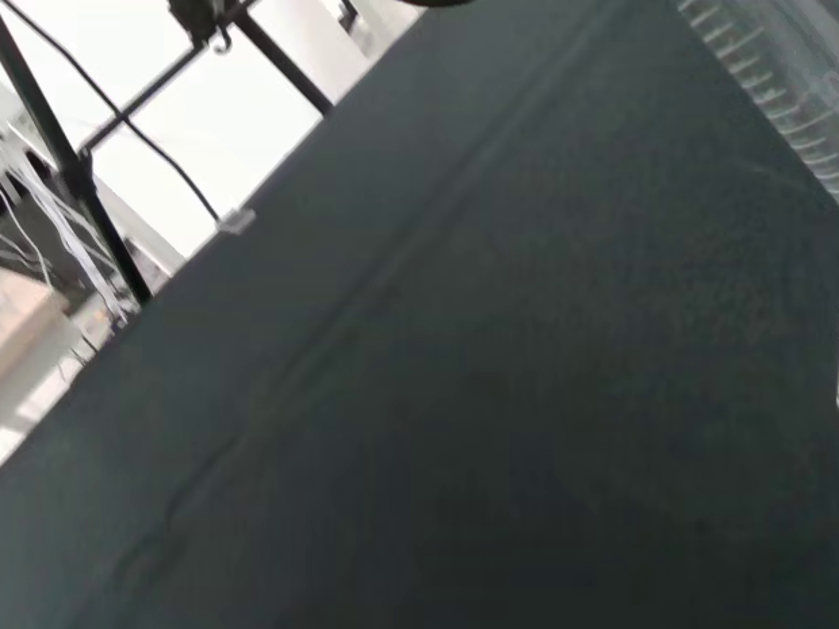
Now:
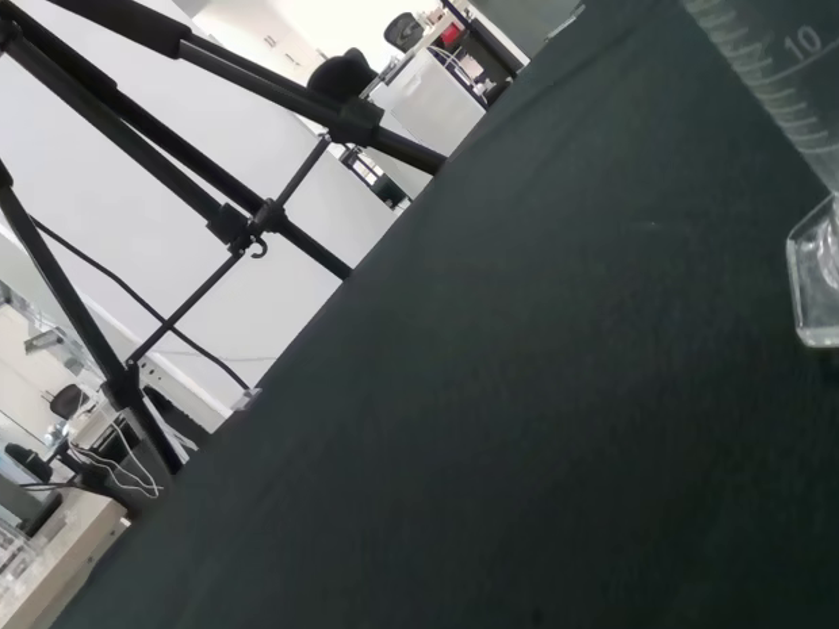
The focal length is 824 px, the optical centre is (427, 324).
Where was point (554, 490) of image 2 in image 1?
[682, 412]
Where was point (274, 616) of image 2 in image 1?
[364, 463]
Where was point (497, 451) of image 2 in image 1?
[605, 359]
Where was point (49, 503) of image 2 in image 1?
out of view
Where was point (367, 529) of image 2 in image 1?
[460, 402]
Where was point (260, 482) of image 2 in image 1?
[292, 321]
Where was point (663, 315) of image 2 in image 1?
[781, 269]
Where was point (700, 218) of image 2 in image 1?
[809, 175]
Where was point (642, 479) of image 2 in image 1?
[780, 423]
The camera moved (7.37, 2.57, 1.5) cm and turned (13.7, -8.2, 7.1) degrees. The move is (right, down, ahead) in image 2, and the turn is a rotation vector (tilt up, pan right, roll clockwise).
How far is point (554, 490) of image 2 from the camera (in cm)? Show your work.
Same point in image 1: (682, 412)
Lens distortion: small
Corrected for the turn = (682, 412) rotated by (-13.7, 8.2, -7.1) degrees = (860, 587)
Shift in x = 860 - 554 = 306 px
Pixels from centre = 860 - 427 = 433 px
Depth = (focal length × move right - pixels from centre × move ahead) / shift = (824 × 7.37 - 433 × 1.5) / 306 = (6072.88 - 649.5) / 306 = 5423.38 / 306 = 17.7 cm
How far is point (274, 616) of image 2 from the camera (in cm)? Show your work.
Same point in image 1: (364, 463)
Lens distortion: small
Corrected for the turn = (364, 463) rotated by (-13.7, 8.2, -7.1) degrees = (514, 678)
Shift in x = 514 - 274 = 240 px
Pixels from centre = 514 - 427 = 87 px
Depth = (focal length × move right - pixels from centre × move ahead) / shift = (824 × 7.37 - 87 × 1.5) / 240 = (6072.88 - 130.5) / 240 = 5942.38 / 240 = 24.8 cm
